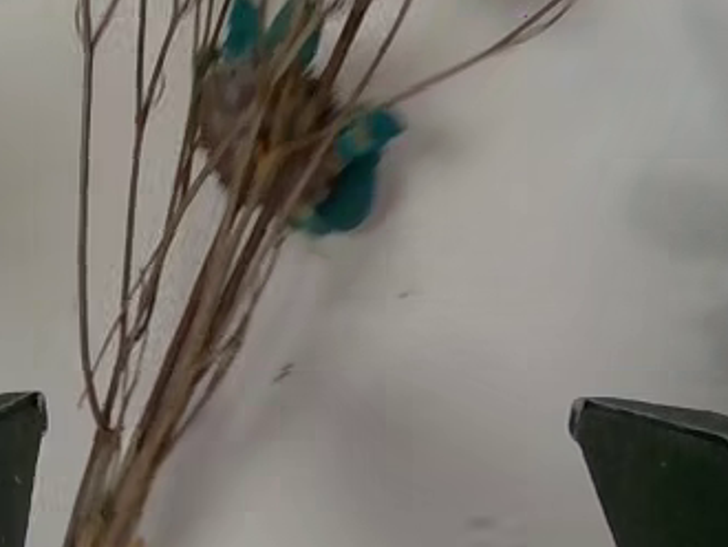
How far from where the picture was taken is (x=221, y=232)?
6.97 inches

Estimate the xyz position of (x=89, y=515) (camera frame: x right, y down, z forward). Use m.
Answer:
(-0.054, 0.048, 0.164)

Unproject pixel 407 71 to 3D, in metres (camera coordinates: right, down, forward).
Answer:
(0.008, -0.043, 0.191)

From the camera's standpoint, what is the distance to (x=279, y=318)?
176 mm

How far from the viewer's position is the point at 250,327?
175 mm

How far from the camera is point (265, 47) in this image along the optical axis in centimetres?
18.3

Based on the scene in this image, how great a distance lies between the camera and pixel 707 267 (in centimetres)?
18.7

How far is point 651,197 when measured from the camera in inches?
7.51

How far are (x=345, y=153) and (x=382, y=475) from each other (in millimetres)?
66

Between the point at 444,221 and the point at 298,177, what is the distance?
0.032 meters

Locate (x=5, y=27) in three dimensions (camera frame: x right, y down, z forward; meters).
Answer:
(-0.080, -0.055, 0.188)

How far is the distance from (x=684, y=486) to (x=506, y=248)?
102 millimetres

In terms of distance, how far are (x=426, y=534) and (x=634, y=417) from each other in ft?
0.261

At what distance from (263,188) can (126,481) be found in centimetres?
6.5

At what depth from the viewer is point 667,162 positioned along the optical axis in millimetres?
193

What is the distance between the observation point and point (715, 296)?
186mm

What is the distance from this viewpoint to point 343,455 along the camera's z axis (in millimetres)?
171

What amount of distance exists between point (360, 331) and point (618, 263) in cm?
5.4
